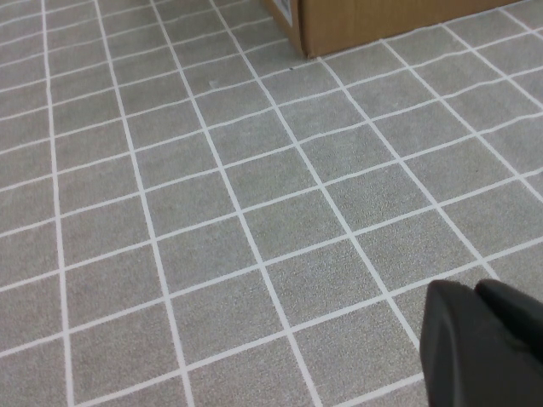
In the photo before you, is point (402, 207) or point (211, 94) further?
point (211, 94)

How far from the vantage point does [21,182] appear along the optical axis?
1.059ft

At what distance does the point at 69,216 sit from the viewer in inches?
11.73

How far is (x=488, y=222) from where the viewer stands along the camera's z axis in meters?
0.262

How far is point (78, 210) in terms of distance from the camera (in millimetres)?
300

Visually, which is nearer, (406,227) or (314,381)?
(314,381)

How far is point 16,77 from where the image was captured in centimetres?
40.7

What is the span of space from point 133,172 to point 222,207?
6.7 cm

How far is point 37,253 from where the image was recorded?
28.1cm

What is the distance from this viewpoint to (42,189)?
0.316 meters

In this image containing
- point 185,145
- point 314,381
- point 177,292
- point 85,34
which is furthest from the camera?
point 85,34

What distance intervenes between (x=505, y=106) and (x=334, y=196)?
0.409 feet

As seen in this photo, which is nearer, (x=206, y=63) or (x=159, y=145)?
(x=159, y=145)

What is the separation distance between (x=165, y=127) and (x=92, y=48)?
0.131m

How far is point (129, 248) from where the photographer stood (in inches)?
10.89

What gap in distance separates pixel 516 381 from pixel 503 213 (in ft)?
0.677

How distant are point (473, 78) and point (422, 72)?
0.032 m

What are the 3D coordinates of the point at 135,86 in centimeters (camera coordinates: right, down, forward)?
(-9.9, -8.5, 38.0)

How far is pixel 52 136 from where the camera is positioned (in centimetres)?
35.1

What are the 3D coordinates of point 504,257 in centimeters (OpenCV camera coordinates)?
(11.0, 2.6, 24.7)

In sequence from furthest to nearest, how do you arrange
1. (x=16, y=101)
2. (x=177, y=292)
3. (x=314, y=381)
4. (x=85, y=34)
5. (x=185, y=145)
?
(x=85, y=34) > (x=16, y=101) > (x=185, y=145) > (x=177, y=292) > (x=314, y=381)

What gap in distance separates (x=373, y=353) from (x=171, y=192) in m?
0.148

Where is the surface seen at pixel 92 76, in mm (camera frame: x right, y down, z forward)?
(-135, -96, 395)
